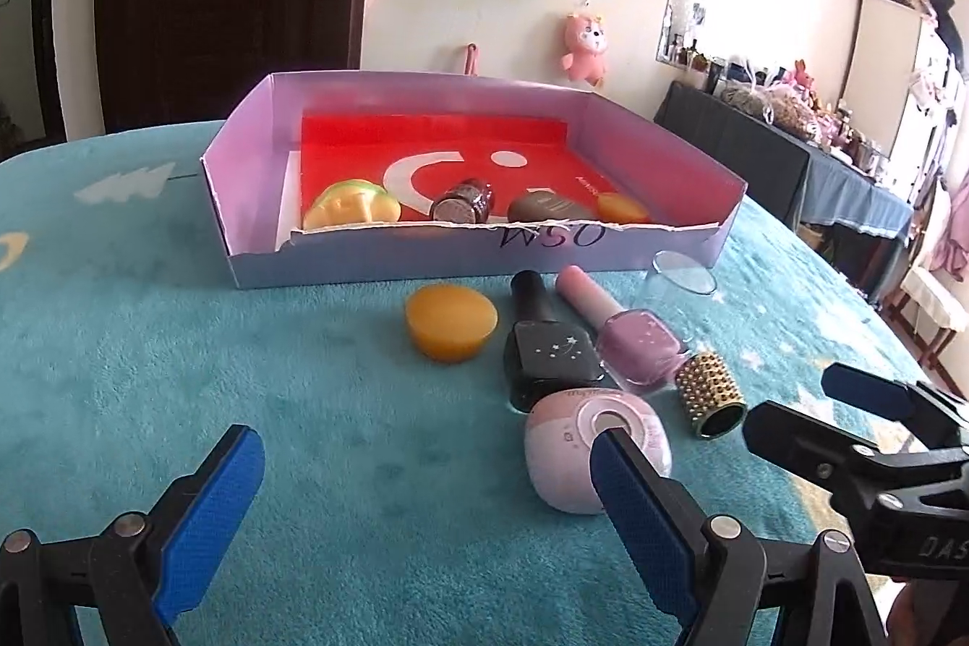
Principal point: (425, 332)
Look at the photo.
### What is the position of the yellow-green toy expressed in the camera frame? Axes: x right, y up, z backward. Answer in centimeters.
(-3.3, 4.9, -20.1)

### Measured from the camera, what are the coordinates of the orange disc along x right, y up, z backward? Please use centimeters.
(1.1, -0.5, -17.5)

